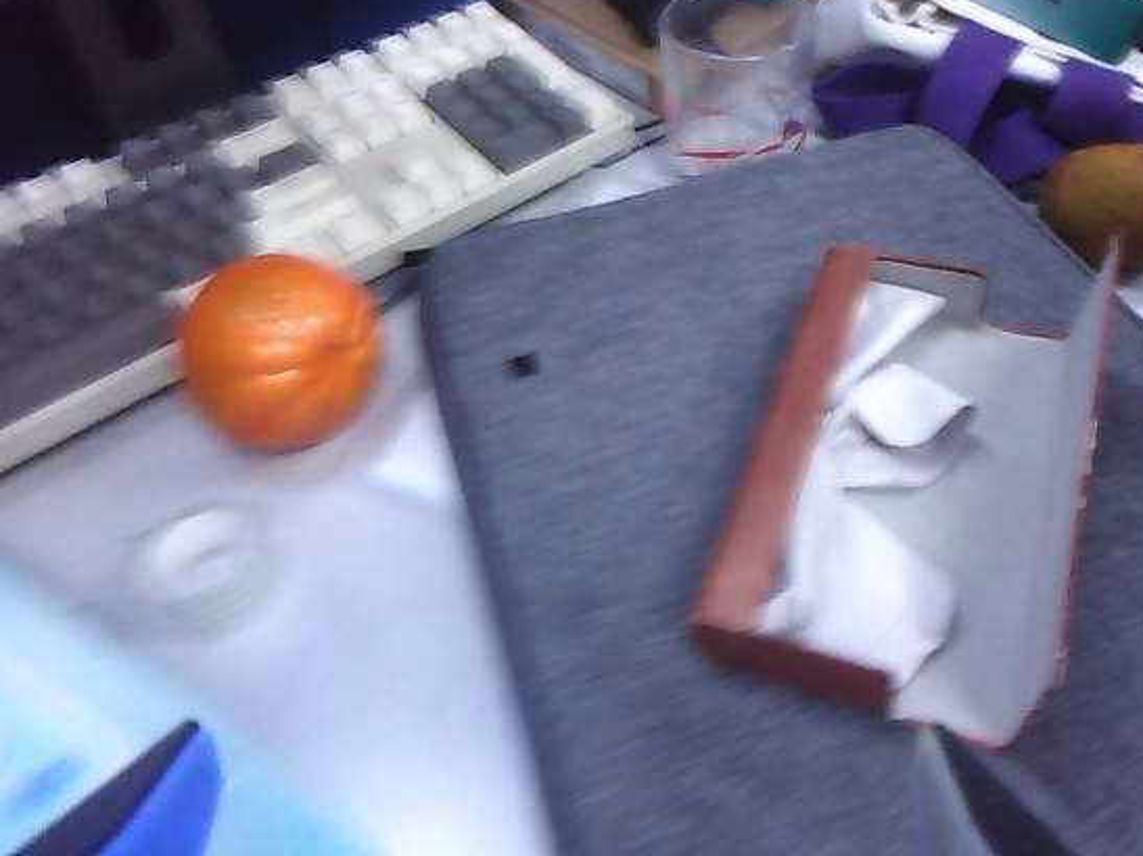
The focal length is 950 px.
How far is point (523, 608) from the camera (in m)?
0.309
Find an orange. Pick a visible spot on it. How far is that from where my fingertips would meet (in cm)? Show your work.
Where the fingertips would meet: pixel (560, 737), depth ≈ 9.5 cm
Orange: pixel (281, 333), depth ≈ 35.6 cm
Ahead = object depth - fingertip depth = 35.6 - 9.5 = 26.1 cm
Right of the fingertips ≈ -13.0 cm
Down from the fingertips ≈ -4.7 cm
Total distance = sqrt(ahead^2 + right^2 + down^2) = sqrt(26.1^2 + (-13.0)^2 + (-4.7)^2) = 29.5 cm
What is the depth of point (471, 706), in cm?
31.4
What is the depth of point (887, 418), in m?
0.330
